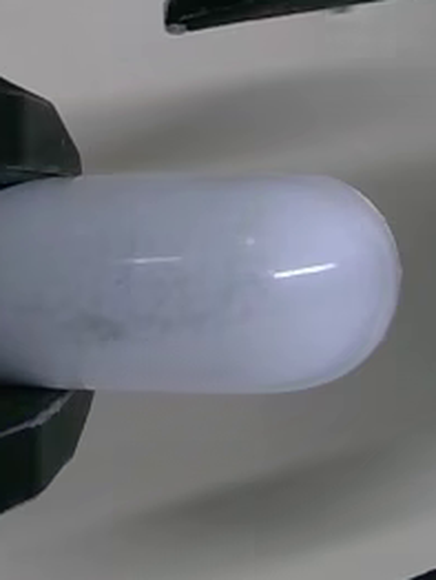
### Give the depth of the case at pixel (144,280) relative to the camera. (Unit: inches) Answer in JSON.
{"estimate_in": 2.9}

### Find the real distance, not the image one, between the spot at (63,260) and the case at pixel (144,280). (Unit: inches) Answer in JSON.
{"estimate_in": 0.3}

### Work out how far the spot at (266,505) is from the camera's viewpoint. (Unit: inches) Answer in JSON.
{"estimate_in": 7.7}

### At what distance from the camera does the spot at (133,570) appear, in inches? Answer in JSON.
{"estimate_in": 7.5}

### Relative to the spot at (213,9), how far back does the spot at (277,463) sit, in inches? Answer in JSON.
{"estimate_in": 4.3}

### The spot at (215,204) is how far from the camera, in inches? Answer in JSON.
{"estimate_in": 3.0}

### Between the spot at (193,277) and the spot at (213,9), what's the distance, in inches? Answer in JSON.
{"estimate_in": 1.2}

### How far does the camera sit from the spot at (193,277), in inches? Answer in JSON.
{"estimate_in": 2.9}

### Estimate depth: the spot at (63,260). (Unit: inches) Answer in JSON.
{"estimate_in": 2.9}

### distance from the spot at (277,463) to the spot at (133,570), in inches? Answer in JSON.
{"estimate_in": 1.5}

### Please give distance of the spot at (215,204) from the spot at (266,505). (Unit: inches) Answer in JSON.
{"estimate_in": 5.2}

